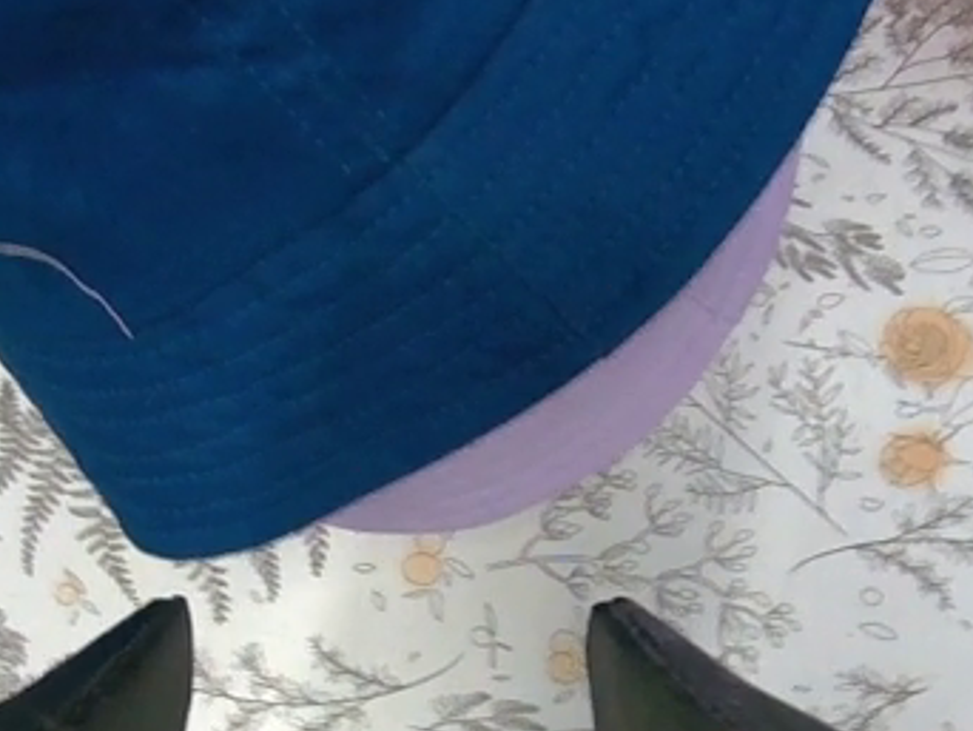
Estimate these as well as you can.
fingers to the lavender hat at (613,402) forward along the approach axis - 112 mm
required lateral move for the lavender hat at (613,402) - right
